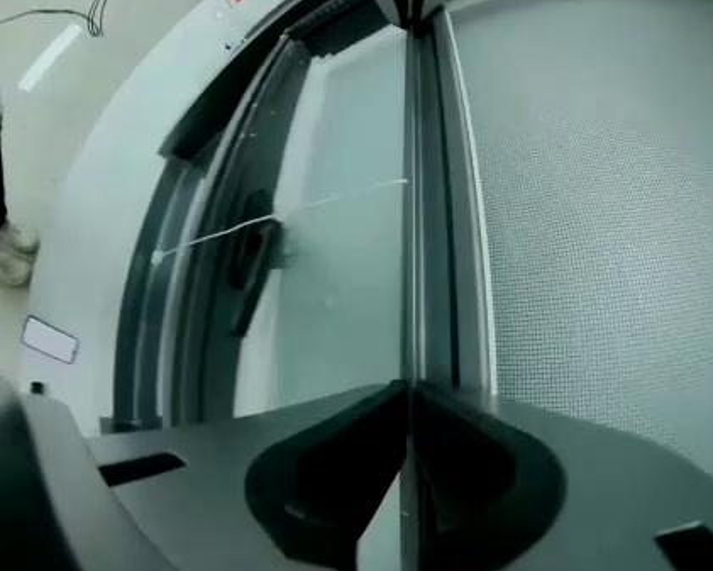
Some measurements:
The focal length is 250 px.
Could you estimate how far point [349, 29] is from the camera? 32.3 centimeters.
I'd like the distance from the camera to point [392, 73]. 27.0 centimeters.
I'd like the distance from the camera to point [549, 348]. 12.6 centimeters.
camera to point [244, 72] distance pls 46.1 centimeters.
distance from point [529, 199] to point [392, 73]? 26.8 centimeters.
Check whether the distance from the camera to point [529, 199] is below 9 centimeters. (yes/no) No.
